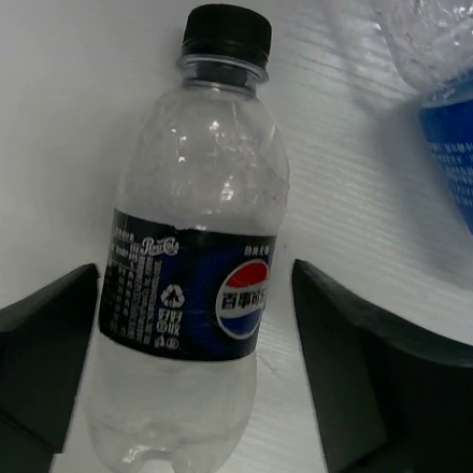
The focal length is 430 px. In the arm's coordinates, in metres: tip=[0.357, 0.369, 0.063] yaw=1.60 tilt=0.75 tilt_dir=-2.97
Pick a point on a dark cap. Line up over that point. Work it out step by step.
Dark cap: pixel (220, 29)
Spot straight below the gripper: (194, 273)
Error right in the picture ~ 0.011 m
Error up in the picture ~ 0.080 m
Picture right, in the arm's axes = (cos(yaw), sin(yaw)) = (cos(1.60), sin(1.60)) = (-0.029, 1.000)
Picture up, in the arm's axes = (-sin(yaw), cos(yaw)) = (-1.000, -0.029)
Move = error right * picture right + error up * picture up = 0.011 * (-0.029, 1.000) + 0.080 * (-1.000, -0.029) = (-0.080, 0.009) m
Goal = tip + move = (0.357, 0.369) + (-0.080, 0.009) = (0.277, 0.378) m
Length of the move = sqrt((-0.080)**2 + 0.009**2) = 0.081 m
Lined up before moving (within 0.02 m)? 0.081 >= 0.02, so no
